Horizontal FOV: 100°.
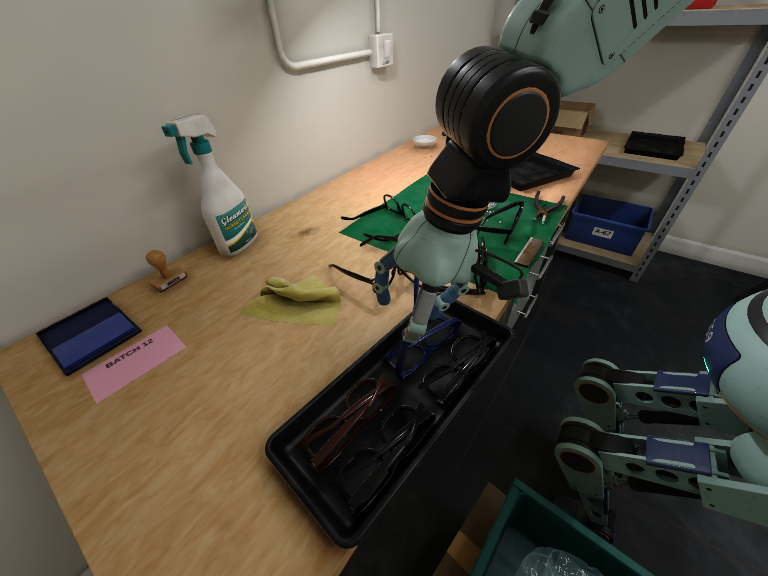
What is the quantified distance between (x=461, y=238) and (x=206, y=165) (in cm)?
54.2

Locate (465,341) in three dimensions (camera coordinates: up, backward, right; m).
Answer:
(-0.083, -0.500, 0.127)

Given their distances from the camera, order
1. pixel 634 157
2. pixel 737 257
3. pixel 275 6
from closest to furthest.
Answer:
pixel 275 6 → pixel 634 157 → pixel 737 257

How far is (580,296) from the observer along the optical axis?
1.64 m

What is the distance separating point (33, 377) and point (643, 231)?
217.7cm

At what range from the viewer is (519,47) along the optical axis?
227 millimetres

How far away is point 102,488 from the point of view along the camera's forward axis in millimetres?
367

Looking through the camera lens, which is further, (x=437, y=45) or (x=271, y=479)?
(x=437, y=45)

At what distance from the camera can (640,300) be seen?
62.85 inches

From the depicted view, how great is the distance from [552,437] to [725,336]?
0.75 metres

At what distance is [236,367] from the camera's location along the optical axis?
48.5 cm

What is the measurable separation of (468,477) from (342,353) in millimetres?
813

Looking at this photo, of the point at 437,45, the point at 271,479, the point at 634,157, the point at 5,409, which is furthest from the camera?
the point at 634,157

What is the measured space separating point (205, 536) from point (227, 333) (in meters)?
0.28

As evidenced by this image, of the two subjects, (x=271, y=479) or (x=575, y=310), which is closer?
(x=271, y=479)

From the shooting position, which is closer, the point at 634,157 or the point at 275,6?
the point at 275,6

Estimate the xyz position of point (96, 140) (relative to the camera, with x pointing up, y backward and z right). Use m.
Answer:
(0.251, -0.548, -0.490)

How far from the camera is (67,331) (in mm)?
555

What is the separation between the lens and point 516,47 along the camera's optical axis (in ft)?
0.75

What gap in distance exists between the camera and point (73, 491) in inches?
14.39

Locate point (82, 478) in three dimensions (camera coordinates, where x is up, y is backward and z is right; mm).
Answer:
(-223, -376, -352)

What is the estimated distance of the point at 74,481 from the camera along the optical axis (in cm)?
37.4

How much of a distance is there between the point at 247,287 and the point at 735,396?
2.718 ft
